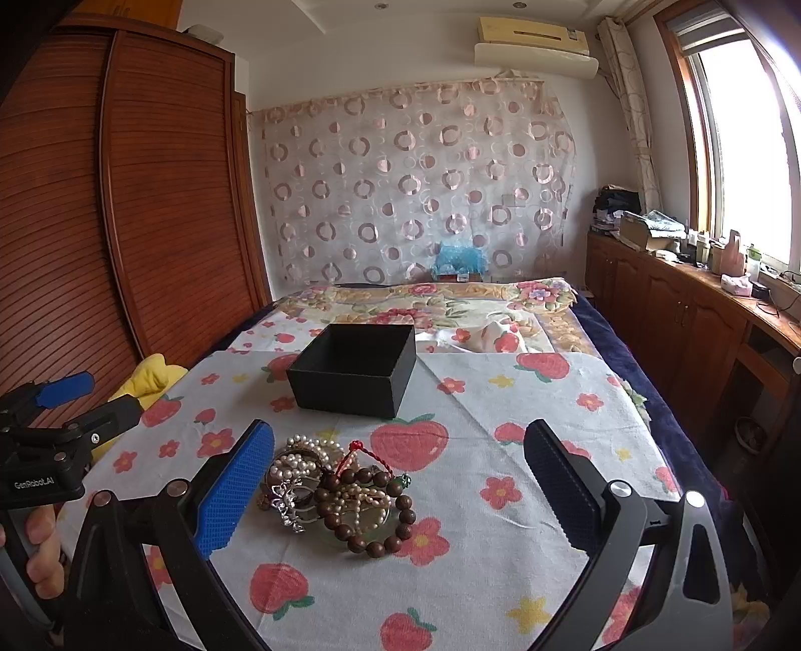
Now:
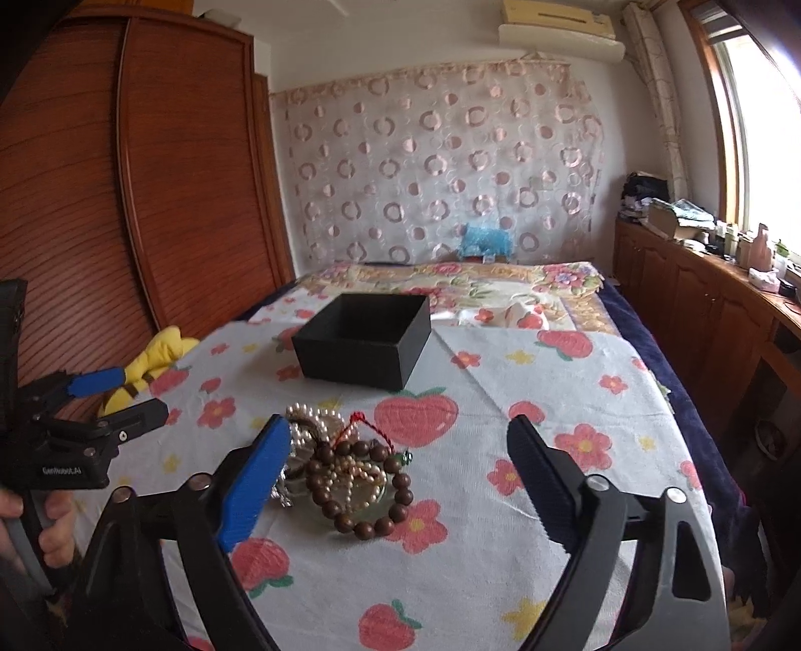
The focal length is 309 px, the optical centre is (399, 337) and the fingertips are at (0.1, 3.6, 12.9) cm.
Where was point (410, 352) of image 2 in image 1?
[400, 381]
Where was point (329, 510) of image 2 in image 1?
[341, 533]
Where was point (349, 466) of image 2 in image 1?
[355, 493]
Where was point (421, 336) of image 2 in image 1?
[408, 365]
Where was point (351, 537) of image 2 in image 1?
[364, 556]
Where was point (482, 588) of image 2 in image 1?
[484, 590]
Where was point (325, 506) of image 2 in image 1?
[337, 529]
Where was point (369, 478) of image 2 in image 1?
[374, 502]
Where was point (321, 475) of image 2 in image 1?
[330, 502]
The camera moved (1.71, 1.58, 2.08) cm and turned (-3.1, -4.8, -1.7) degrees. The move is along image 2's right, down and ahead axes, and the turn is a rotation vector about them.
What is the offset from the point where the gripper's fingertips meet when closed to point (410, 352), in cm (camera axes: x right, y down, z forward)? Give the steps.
Match in image 1: (400, 381)
Lens distortion: small
Without the rotation = (400, 381) rotated by (3.1, 4.8, 1.7) degrees = (425, 365)
Parallax in x = 425 - 410 = 15 px
Pixels from centre = 425 - 399 = 26 px
Depth = (focal length × move right - pixels from centre × move ahead) / parallax = (309 × 1.71 - 26 × 2.08) / 15 = (528.39 - 54.08) / 15 = 474.31 / 15 = 31.6 cm
Right of the camera = (x - centre x) × depth / focal length = (410 - 399) × 31.6 / 309 = 1.1 cm
Down from the camera = (y - centre y) × depth / focal length = (352 - 337) × 31.6 / 309 = 1.5 cm
From the fingertips = (right, down, depth) - fingertips = (1.1, 1.5, 31.6) - (0.1, 3.6, 12.9) = (1.0, -2.1, 18.7) cm
Between the fingers? no
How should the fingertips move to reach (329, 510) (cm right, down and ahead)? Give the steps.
Match in image 1: (341, 533)
Lens distortion: large, but it has little effect on this depth
Without the rotation = (341, 533) rotated by (3.1, 4.8, 1.7) degrees = (364, 507)
Parallax in x = 364 - 329 = 35 px
Pixels from centre = 364 - 399 = -35 px
Depth = (focal length × move right - pixels from centre × move ahead) / parallax = (309 × 1.71 - (-35) × 2.08) / 35 = (528.39 - (-72.8)) / 35 = 601.19 / 35 = 17.2 cm
Right of the camera ≈ -4.5 cm
Down from the camera ≈ 11.1 cm
From the fingertips = (right, down, depth) - fingertips = (-4.5, 11.1, 17.2) - (0.1, 3.6, 12.9) = (-4.6, 7.5, 4.3) cm
Between the fingers? no
